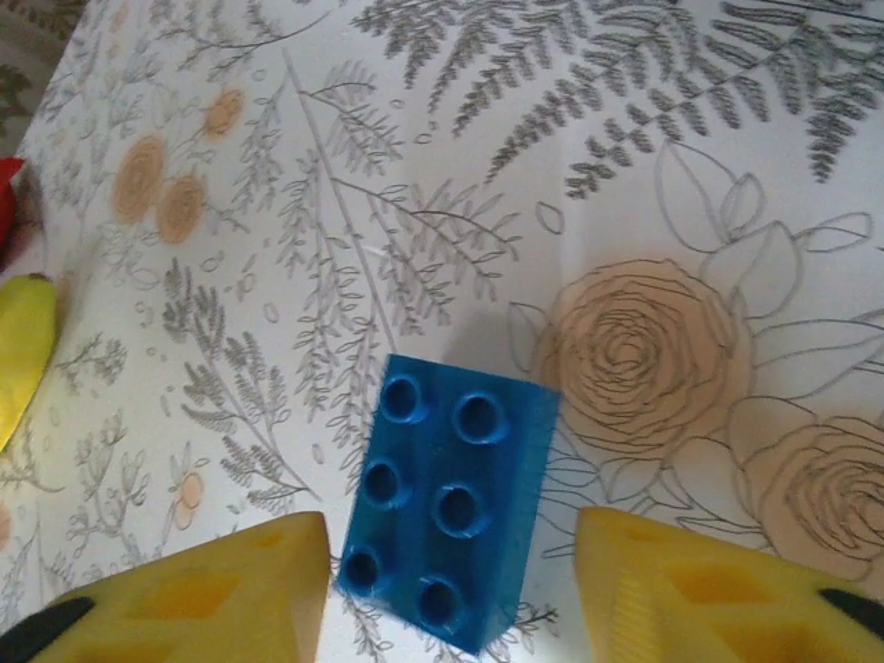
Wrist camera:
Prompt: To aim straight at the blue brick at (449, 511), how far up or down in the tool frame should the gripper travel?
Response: 4 mm up

